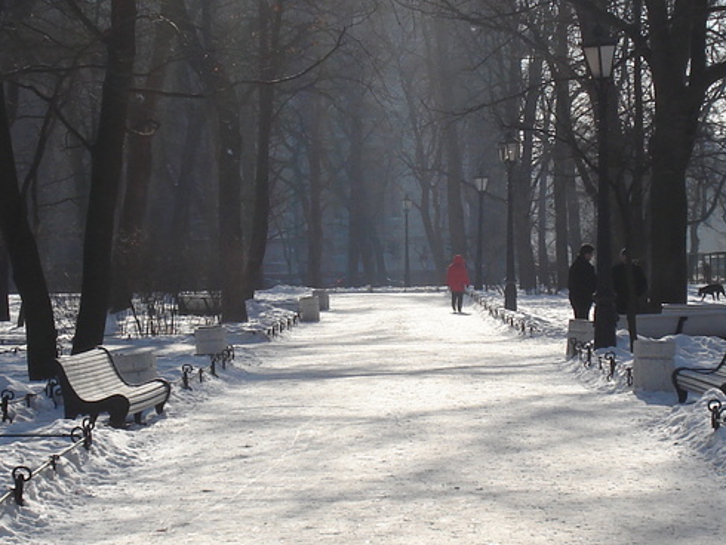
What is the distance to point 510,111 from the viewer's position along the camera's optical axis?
4900cm

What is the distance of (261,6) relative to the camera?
110 ft

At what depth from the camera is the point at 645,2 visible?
2312 cm

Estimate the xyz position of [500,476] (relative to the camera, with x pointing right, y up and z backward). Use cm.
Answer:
(94, -140, -1028)

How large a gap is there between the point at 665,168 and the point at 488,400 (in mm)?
9233

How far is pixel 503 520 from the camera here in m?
8.55

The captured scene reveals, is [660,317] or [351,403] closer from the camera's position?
[351,403]

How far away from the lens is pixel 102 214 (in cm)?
1727

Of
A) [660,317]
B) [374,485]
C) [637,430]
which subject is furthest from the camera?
[660,317]

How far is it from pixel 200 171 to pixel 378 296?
10725mm

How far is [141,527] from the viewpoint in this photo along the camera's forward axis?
8.64 metres

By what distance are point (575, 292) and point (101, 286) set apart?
11839 millimetres

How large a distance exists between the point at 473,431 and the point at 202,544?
5.09 metres

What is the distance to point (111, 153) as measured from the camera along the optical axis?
57.1 feet

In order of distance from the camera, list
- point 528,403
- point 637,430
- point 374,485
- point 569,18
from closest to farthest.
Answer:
point 374,485 < point 637,430 < point 528,403 < point 569,18

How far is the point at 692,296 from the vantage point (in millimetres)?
47393

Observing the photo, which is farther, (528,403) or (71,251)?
(71,251)

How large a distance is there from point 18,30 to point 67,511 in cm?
983

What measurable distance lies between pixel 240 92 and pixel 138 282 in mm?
6248

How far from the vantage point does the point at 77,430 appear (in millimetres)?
11519

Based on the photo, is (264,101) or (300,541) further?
(264,101)

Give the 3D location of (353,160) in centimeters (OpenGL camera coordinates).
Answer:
(-45, 530, -7123)

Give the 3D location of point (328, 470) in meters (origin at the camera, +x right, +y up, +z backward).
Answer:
(-0.25, -1.41, -10.68)
